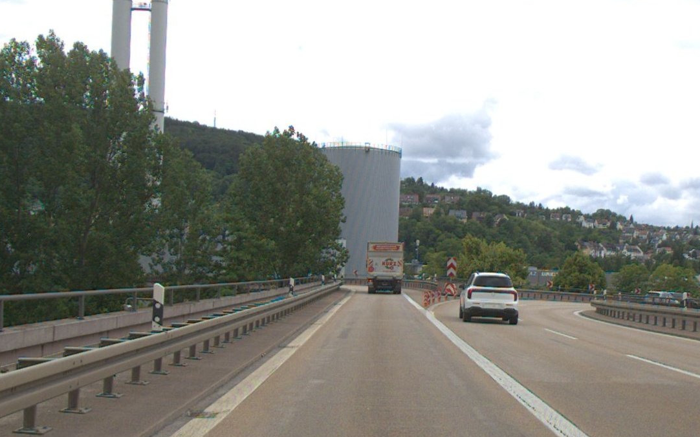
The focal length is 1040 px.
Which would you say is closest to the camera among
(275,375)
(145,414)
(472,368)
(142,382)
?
(145,414)

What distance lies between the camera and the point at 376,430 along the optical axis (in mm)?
10440

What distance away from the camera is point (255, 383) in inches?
576

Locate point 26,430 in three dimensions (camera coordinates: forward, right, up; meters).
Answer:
(9.04, -2.76, -1.73)

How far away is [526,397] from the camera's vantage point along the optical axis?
13.4 metres

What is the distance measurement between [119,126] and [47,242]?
9797 millimetres

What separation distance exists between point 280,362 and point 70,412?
8.23 metres

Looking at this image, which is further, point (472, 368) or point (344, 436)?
point (472, 368)

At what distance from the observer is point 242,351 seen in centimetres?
1944

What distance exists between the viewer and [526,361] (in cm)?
1935

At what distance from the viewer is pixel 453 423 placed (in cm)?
1087

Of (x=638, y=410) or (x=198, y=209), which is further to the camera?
(x=198, y=209)

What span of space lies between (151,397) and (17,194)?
67159 millimetres

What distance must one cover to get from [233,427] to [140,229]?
6833cm

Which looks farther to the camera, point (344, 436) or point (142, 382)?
point (142, 382)

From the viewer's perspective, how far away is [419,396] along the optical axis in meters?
13.4

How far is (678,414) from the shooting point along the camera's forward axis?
38.8 feet

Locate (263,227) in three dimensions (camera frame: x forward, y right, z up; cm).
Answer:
(7812, -639, -64)

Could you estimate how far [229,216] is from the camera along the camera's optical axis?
78.8m

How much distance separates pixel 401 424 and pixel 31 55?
70.8m

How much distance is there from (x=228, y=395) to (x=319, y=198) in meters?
65.8

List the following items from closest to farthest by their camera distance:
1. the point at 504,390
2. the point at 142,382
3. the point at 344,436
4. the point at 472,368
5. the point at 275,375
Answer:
the point at 344,436 < the point at 142,382 < the point at 504,390 < the point at 275,375 < the point at 472,368

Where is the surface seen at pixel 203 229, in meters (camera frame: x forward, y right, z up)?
(75.09, -10.42, -0.80)
